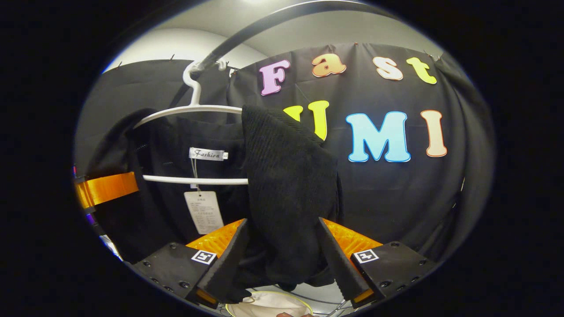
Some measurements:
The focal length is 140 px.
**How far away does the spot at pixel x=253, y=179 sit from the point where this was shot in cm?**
Roughly 12.9 cm.

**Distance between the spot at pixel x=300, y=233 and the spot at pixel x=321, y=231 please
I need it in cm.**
About 2.3 cm, straight-line.

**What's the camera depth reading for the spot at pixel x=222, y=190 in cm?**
I'd say 18.1 cm.

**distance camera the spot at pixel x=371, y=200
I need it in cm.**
Maybe 64.1 cm.

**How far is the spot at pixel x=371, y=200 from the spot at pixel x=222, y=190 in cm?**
It comes to 75.9 cm.

